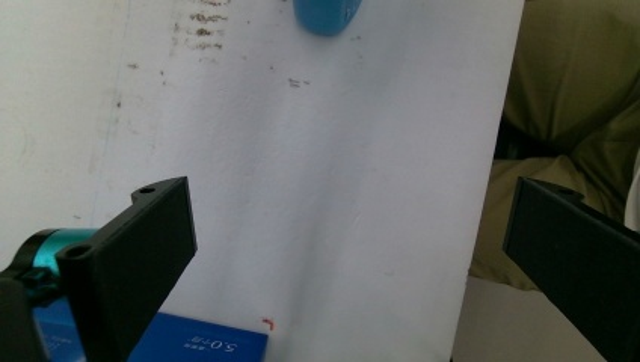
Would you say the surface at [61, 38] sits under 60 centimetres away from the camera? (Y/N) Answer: Y.
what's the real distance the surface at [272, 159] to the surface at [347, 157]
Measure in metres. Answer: It comes to 0.058 metres.
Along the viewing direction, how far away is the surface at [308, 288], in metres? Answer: The camera is 0.255 metres from the surface at [308, 288].
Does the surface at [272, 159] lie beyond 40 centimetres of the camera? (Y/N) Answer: N.
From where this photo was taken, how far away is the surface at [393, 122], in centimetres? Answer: The depth is 25.3 centimetres.
